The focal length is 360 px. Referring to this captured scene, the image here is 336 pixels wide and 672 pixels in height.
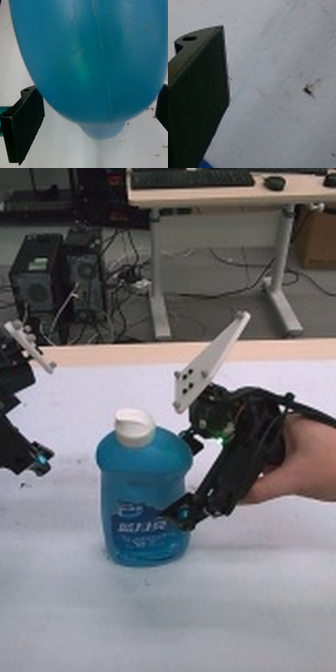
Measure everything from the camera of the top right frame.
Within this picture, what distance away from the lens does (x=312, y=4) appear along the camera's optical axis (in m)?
0.226

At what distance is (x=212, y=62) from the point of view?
0.103m

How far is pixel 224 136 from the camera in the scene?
255 mm

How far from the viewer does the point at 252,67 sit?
24.5 centimetres

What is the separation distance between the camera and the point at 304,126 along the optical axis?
23.0 centimetres

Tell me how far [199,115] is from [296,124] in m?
0.146

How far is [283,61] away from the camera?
0.236 meters

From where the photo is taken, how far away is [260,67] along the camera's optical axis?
0.797 ft

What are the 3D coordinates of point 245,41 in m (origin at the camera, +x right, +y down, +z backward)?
(-0.004, -0.029, -0.248)

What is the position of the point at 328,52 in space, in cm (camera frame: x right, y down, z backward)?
(4.9, -2.0, -22.2)

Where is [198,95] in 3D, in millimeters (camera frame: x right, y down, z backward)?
(-13, 3, -93)

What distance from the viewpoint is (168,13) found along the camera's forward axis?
0.901 feet

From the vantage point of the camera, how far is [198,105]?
0.093 m
